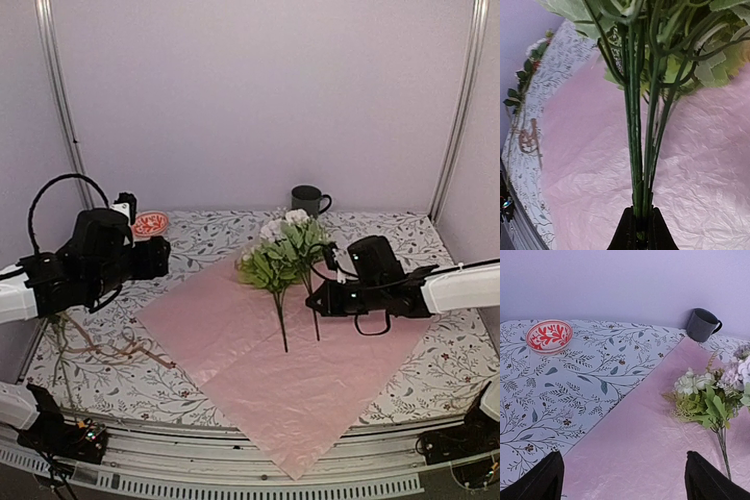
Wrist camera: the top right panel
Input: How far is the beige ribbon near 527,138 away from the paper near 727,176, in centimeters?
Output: About 46.8 centimeters apart.
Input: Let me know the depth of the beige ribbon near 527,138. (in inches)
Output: Depth: 17.3 inches.
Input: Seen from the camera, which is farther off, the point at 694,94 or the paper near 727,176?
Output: The point at 694,94, by depth.
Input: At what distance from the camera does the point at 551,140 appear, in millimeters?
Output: 353 millimeters, roughly.
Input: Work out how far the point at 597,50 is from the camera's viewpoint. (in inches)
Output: The depth is 14.1 inches.
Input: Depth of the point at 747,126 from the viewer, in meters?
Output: Roughly 0.155 meters.
